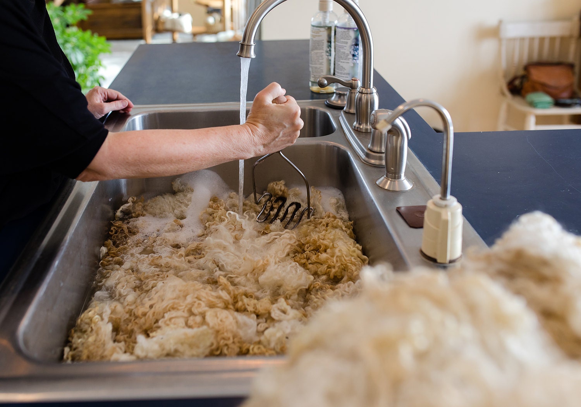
(1) Please tell me how long the chrome faucet seen at (x=440, y=203) is.
(A) 0.13 meters
(B) 0.20 meters
Solution: (B)
(2) I need to know which is nearer the camera, the sink basin seen at (x=220, y=117) or the chrome faucet seen at (x=440, y=203).
(A) the chrome faucet
(B) the sink basin
Solution: (A)
(3) The sink basin seen at (x=220, y=117) length?
(A) 0.19 meters
(B) 0.39 meters
Solution: (B)
(4) Judging from the image, how far is the sink basin seen at (x=220, y=117) from the faucet handle lever seen at (x=346, y=83)?
(A) 0.39 meters
(B) 0.19 meters
(C) 0.56 meters
(D) 0.28 meters
Solution: (D)
